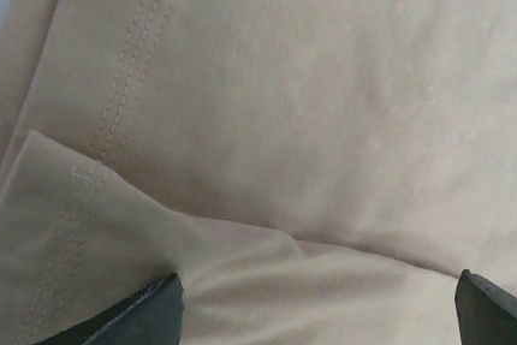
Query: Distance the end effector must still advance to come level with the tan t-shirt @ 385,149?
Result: 5.5 centimetres along the approach axis.
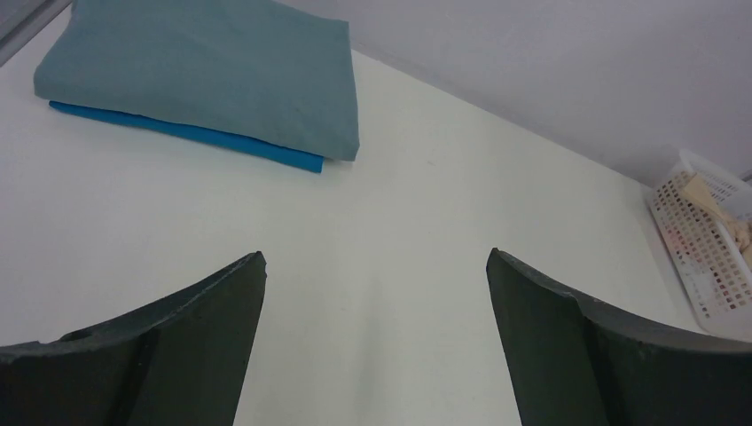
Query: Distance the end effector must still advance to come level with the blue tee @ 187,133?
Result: 22.1 centimetres along the approach axis.
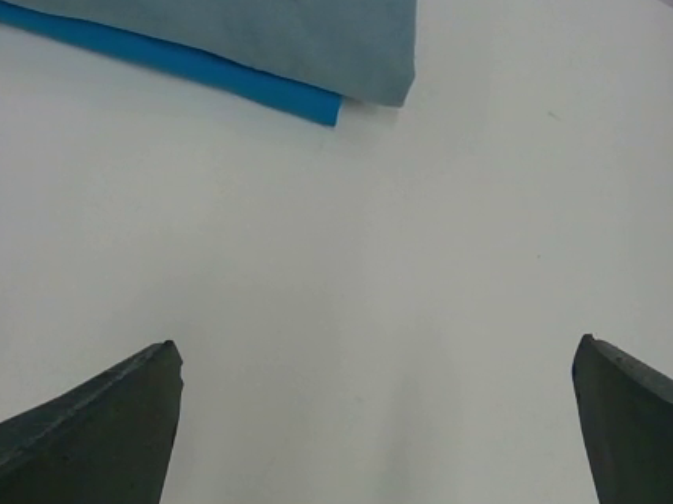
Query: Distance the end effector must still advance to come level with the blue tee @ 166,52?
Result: 23.0 centimetres along the approach axis.
